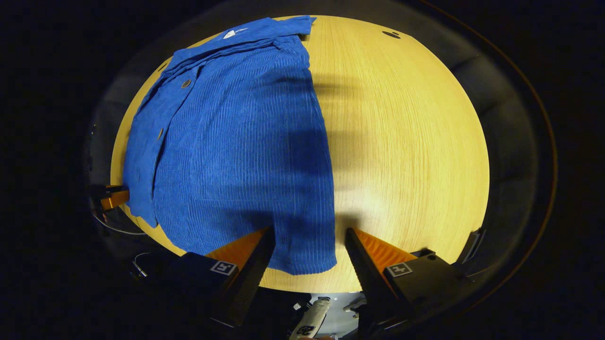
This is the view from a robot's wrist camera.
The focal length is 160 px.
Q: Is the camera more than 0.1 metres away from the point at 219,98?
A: yep
